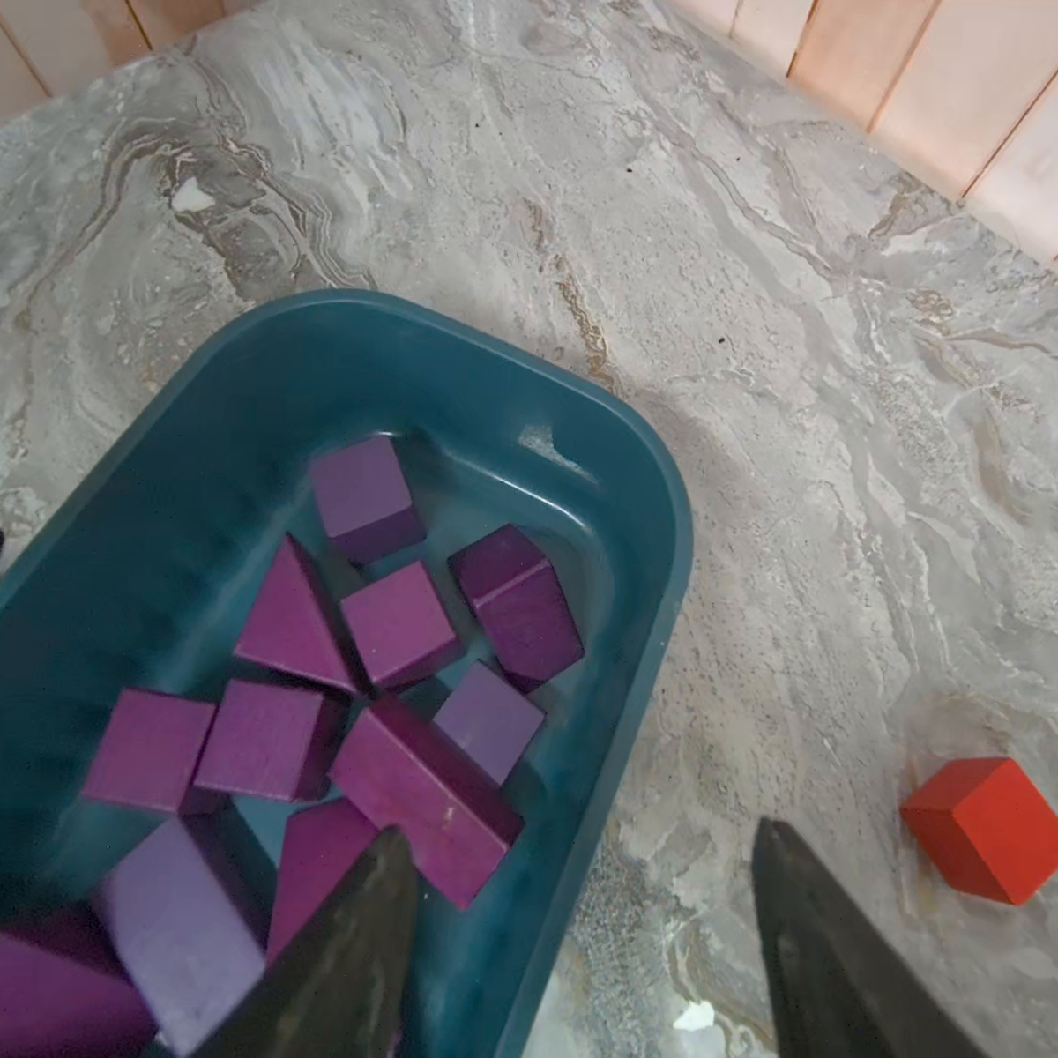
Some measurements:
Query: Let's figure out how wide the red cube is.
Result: 1.6 inches
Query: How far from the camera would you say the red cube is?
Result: 7.3 inches
